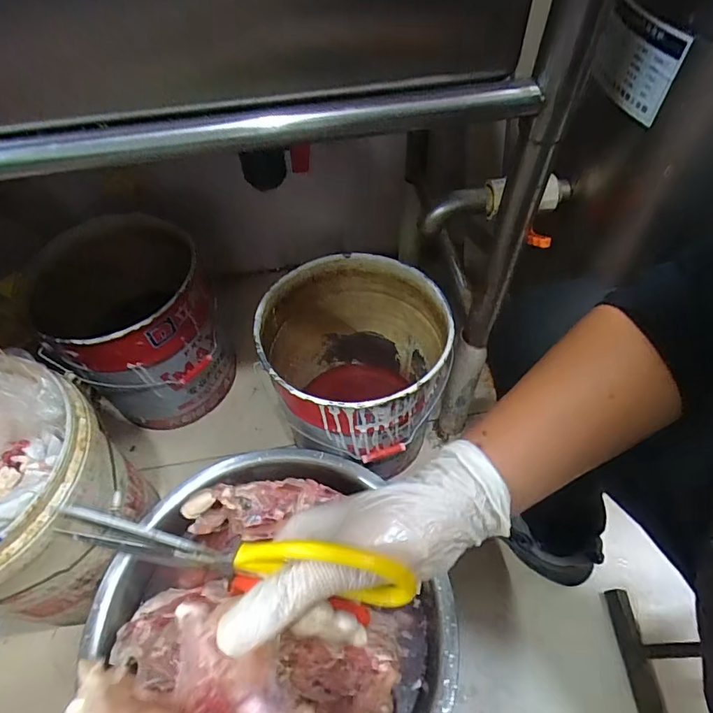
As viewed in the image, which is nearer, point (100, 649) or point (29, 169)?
point (29, 169)

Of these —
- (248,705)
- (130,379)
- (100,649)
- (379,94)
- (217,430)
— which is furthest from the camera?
(217,430)

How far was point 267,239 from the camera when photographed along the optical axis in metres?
1.141

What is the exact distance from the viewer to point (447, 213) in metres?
0.567

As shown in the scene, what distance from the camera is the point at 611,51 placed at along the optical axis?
392mm

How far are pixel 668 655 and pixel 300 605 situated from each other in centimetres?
71.4

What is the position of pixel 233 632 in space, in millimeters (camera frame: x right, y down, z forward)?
(-57, 128, 217)

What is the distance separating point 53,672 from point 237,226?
90.8cm

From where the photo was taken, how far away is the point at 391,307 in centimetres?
83.2

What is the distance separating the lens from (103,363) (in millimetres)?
779

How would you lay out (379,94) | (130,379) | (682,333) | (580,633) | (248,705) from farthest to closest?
(130,379) → (580,633) → (379,94) → (682,333) → (248,705)

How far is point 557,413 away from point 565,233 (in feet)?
1.195

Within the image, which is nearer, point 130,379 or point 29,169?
point 29,169

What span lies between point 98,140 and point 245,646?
1.341ft

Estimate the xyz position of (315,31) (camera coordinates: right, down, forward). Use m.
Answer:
(-0.053, -0.422, 0.608)

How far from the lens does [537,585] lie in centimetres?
75.9

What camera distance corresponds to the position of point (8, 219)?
33.07 inches

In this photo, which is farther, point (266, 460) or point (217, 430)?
point (217, 430)

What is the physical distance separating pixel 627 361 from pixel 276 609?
266 mm

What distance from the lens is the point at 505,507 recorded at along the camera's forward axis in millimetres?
279

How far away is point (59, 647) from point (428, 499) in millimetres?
807

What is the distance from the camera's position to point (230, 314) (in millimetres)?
1257

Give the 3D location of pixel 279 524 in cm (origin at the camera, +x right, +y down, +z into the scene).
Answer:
(-11.4, 24.7, 68.8)
